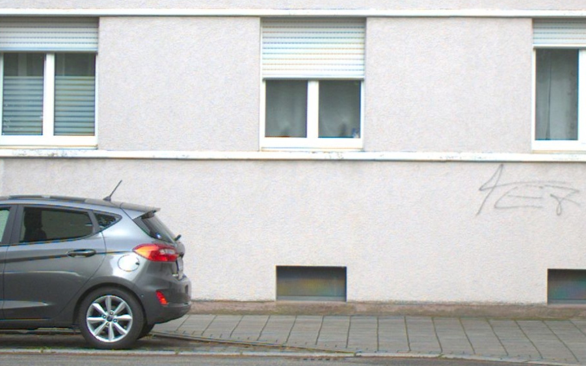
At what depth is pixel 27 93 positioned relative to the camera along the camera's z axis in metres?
25.6

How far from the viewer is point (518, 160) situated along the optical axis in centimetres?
2501

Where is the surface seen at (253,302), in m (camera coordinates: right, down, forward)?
(-0.44, 1.34, 25.13)

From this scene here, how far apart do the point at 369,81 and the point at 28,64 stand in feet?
13.0

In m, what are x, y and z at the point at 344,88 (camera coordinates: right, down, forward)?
(0.58, -1.08, 25.44)

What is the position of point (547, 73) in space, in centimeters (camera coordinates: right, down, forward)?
(283, -122, 2506)

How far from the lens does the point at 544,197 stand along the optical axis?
82.1 ft

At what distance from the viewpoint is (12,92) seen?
2534 centimetres

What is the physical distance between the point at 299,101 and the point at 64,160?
2.75 metres

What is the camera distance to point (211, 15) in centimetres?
2516

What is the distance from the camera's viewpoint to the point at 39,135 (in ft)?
83.5

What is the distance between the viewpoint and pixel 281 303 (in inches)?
989

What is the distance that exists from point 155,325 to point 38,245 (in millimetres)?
1349

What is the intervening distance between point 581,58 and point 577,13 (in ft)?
2.41

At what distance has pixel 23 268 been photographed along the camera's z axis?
2117 centimetres

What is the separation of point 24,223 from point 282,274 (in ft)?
15.2

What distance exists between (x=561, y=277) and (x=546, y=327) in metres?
1.57

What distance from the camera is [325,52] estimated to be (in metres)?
25.3
